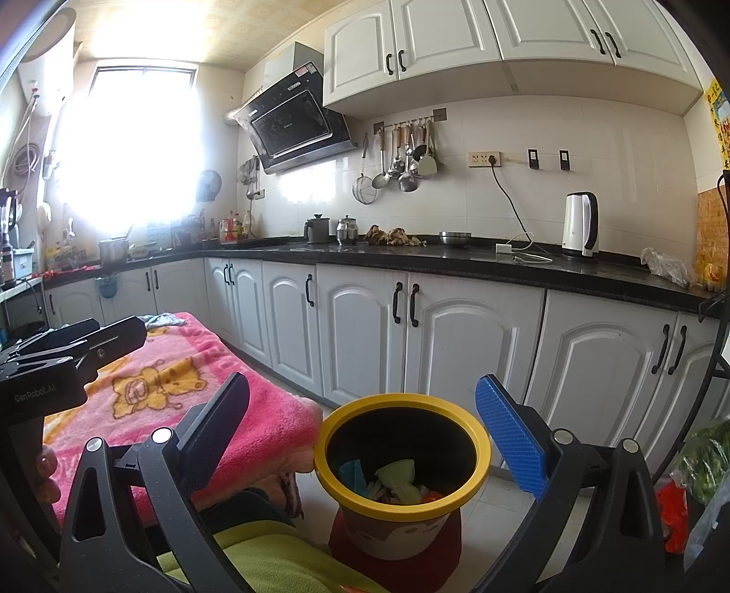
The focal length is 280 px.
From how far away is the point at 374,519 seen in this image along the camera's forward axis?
30.1 cm

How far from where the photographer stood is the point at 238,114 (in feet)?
5.251

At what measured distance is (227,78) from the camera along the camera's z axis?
79.65 inches

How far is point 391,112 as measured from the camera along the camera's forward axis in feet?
4.230

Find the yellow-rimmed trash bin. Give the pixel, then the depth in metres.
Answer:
(402, 449), 0.522 metres

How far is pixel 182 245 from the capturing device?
6.736 ft

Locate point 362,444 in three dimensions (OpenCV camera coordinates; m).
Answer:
(-0.001, 0.283, 0.497)

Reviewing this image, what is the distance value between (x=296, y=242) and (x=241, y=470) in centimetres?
160.1

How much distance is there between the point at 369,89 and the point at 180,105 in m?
2.098

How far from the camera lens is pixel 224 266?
1.604m

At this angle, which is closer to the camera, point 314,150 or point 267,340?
point 267,340

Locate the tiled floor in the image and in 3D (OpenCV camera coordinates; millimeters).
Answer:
[497, 507], at (433, 668, 638)

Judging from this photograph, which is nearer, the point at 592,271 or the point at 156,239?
the point at 592,271

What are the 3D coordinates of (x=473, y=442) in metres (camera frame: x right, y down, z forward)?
(0.180, 0.231, 0.386)

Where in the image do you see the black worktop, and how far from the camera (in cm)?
(456, 264), 69.4 cm

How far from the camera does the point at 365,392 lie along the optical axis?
103.4 centimetres

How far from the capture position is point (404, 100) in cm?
111.9

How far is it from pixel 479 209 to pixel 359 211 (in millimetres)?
702

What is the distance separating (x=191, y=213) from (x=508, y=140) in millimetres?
2466

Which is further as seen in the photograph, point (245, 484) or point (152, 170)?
point (152, 170)
